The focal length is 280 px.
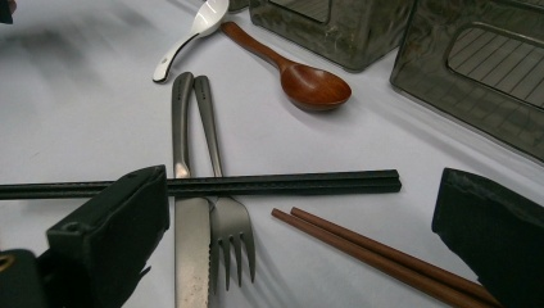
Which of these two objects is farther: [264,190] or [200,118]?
[200,118]

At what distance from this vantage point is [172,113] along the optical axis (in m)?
0.214

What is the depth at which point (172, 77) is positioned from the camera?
9.91 inches

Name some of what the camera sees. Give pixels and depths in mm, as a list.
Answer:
- black chopsticks (289,185): 161 mm

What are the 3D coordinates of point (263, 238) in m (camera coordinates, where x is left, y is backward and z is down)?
(0.004, -0.148, 0.044)

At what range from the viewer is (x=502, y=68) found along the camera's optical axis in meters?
0.154

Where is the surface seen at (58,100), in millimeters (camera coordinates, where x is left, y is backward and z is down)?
(189, -245, -47)

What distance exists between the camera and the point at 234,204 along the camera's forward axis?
0.525ft

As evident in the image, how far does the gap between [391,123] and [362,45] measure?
69 millimetres

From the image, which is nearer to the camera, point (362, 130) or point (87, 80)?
point (362, 130)

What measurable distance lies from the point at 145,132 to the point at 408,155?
0.603ft

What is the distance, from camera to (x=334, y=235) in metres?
0.144

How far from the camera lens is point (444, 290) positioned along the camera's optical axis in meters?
0.123

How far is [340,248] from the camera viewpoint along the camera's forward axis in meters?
0.140

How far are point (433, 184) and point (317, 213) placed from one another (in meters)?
0.070

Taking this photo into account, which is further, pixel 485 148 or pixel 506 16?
pixel 485 148

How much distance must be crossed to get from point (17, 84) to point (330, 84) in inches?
11.67

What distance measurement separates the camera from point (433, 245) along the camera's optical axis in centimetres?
13.8
